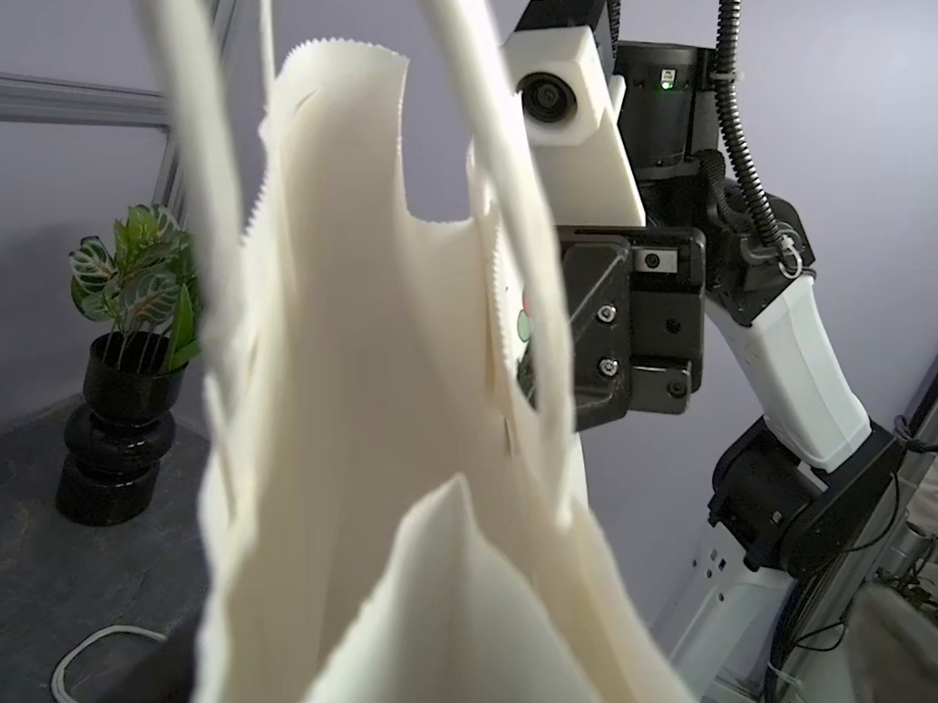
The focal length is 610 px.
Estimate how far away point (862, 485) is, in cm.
43.3
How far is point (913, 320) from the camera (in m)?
0.74
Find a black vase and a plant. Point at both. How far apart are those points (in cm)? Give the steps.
Black vase: at (122, 424), depth ~ 64.4 cm
Plant: at (134, 288), depth ~ 63.7 cm
Difference across the image ~ 13.6 cm
Depth difference = 64.4 - 63.7 = 0.7 cm
Total distance = sqrt(difference across the image**2 + depth difference**2) = sqrt(13.6**2 + 0.7**2) = 13.6 cm
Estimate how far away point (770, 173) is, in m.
0.74
